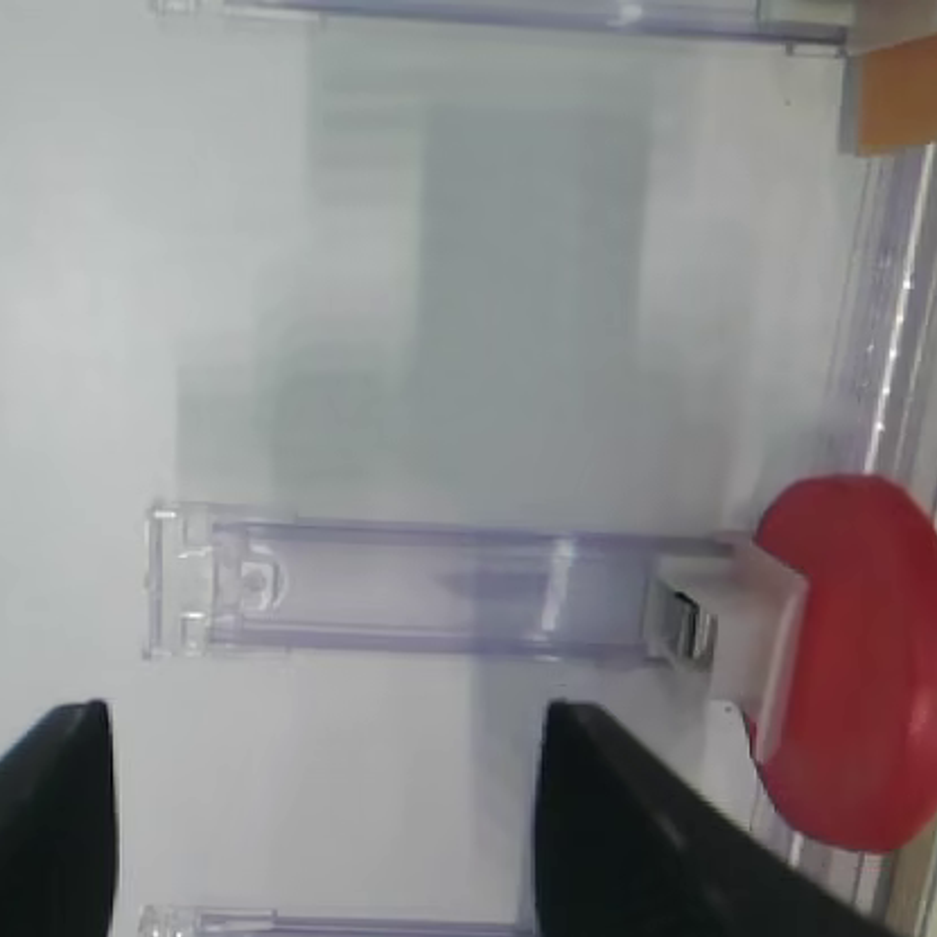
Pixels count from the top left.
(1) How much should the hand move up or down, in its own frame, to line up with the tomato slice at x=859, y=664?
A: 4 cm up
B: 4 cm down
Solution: B
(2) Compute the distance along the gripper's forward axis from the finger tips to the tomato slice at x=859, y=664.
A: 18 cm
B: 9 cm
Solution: B
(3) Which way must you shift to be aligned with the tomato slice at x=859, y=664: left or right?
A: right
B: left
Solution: A
